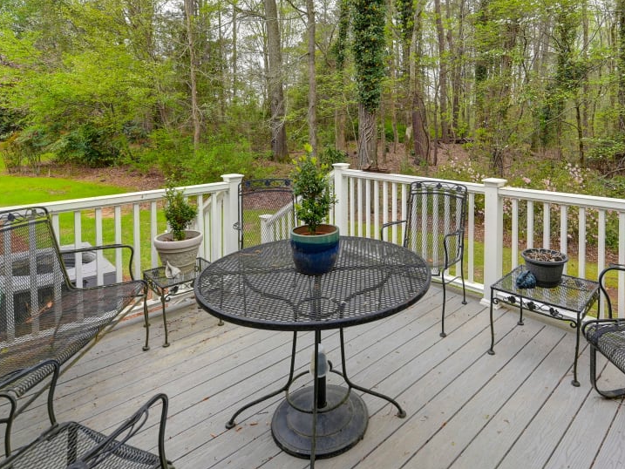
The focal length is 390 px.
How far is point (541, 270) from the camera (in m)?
2.342
